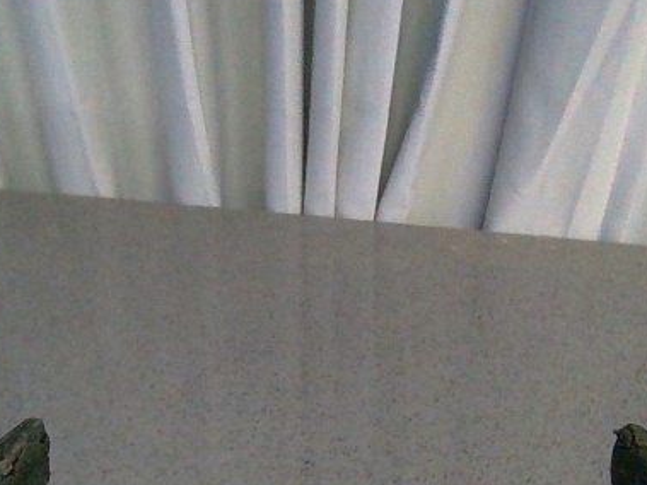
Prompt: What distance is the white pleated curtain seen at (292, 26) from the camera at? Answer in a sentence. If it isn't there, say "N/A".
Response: The white pleated curtain seen at (292, 26) sits 0.593 meters from the camera.

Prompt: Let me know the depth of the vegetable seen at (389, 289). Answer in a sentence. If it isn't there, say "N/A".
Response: N/A

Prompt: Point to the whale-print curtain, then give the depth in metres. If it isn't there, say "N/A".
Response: N/A

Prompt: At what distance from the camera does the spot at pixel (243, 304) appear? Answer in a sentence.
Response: The camera sees the spot at pixel (243, 304) at a depth of 0.546 meters.

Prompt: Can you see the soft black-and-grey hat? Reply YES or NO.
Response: NO.

